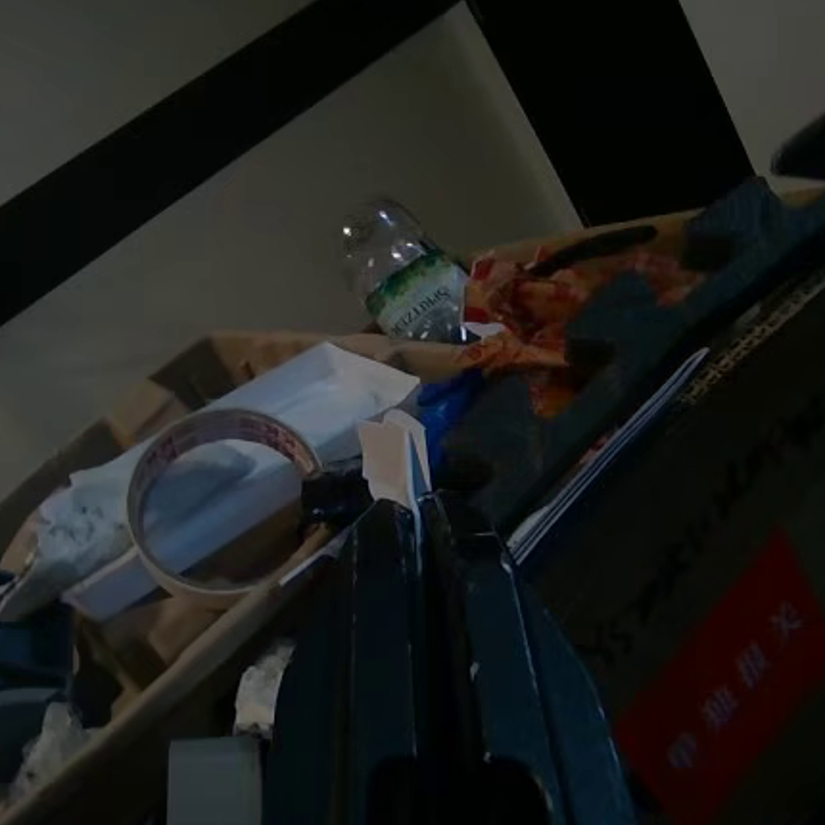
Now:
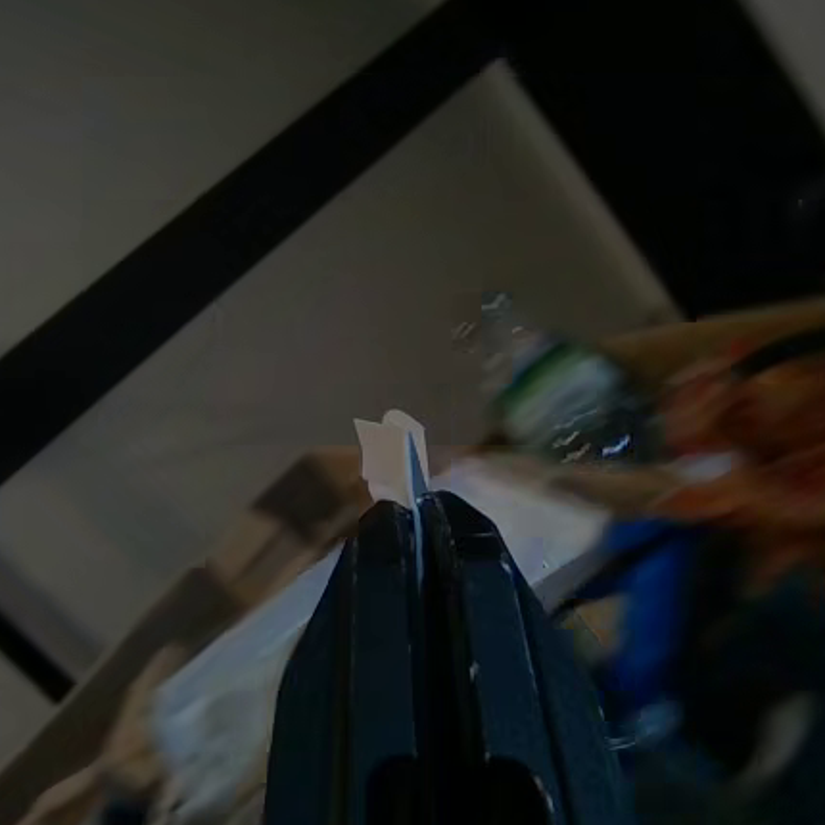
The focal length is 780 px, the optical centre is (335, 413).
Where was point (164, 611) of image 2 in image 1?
[61, 458]
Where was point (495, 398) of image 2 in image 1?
[370, 295]
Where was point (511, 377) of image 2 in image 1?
[385, 277]
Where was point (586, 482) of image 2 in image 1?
[414, 354]
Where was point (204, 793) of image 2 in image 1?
[64, 551]
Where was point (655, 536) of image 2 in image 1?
[450, 385]
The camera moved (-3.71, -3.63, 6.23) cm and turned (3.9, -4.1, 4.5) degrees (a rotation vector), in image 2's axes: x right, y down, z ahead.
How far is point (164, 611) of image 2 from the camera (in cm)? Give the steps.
In image 1: (61, 458)
Lens distortion: small
Without the rotation = (61, 458) rotated by (-3.9, 4.1, -4.5) degrees = (127, 529)
Disparity in y = 529 - 611 = -82 px
Pixels from centre = 529 - 413 = 116 px
Depth = (focal length * move down - pixels from centre * move ahead) / disparity = (780 * (-3.63) - 116 * 6.23) / (-82) = (-2831.4 - 722.68) / (-82) = -3554.08 / (-82) = 43.3 cm
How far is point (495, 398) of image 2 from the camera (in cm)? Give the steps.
In image 1: (370, 295)
Lens distortion: small
Without the rotation = (370, 295) rotated by (-3.9, 4.1, -4.5) degrees = (418, 344)
Disparity in x = 418 - 495 = -77 px
Pixels from centre = 418 - 335 = 83 px
Depth = (focal length * move right - pixels from centre * move ahead) / disparity = (780 * (-3.71) - 83 * 6.23) / (-77) = (-2893.8 - 517.09) / (-77) = -3410.89 / (-77) = 44.3 cm
